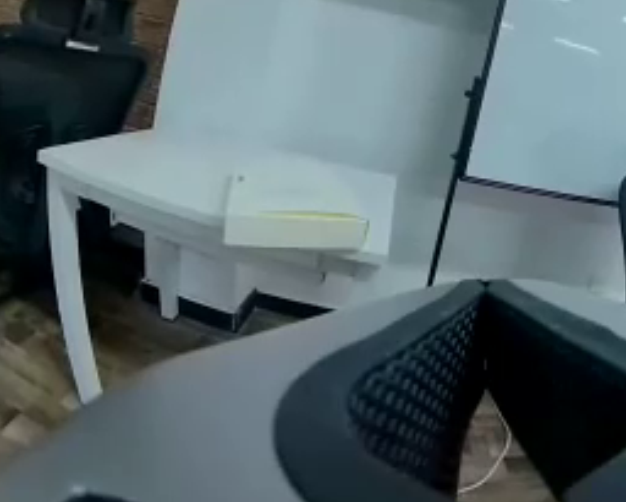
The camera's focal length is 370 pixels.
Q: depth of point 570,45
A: 783 millimetres
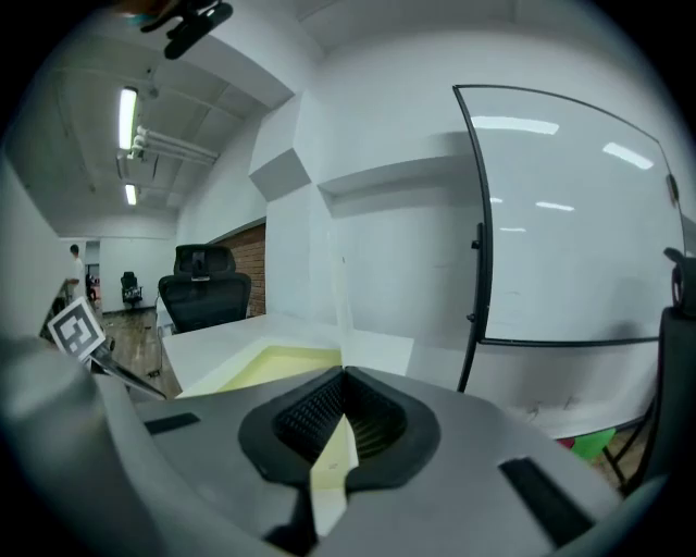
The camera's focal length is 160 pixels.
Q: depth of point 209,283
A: 690 millimetres
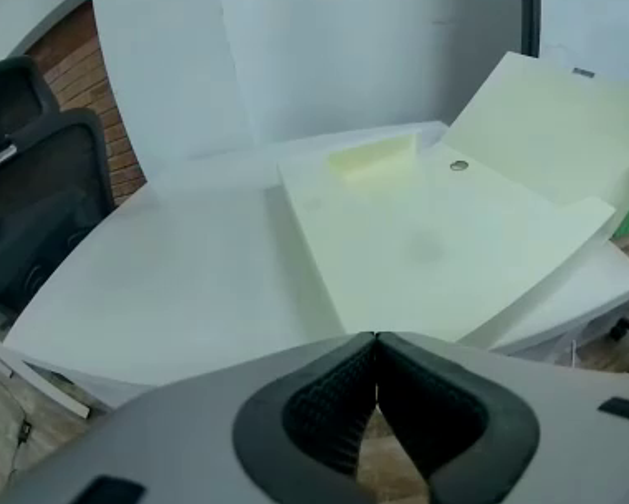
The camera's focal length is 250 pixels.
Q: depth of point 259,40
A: 594 millimetres
